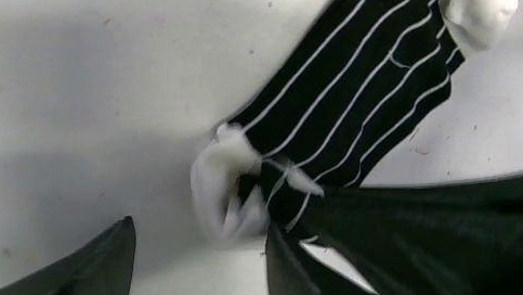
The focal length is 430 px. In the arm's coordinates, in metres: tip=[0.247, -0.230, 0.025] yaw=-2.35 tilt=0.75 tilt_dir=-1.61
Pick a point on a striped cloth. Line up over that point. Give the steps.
Striped cloth: at (376, 60)
Where the gripper would land: (176, 212)
Error right in the picture ≈ 0.092 m
Error up in the picture ≈ 0.052 m
Picture right, in the arm's axes = (cos(yaw), sin(yaw)) = (cos(-2.35), sin(-2.35)) = (-0.703, -0.711)
Picture up, in the arm's axes = (-sin(yaw), cos(yaw)) = (0.711, -0.703)
Move = error right × picture right + error up × picture up = 0.092 × (-0.703, -0.711) + 0.052 × (0.711, -0.703) = (-0.028, -0.102) m
Target = tip + move = (0.247, -0.230) + (-0.028, -0.102) = (0.219, -0.332) m
Distance to move = √((-0.028)² + (-0.102)²) = 0.106 m
Lined up already (within 0.02 m)? 0.106 ≥ 0.02, so no
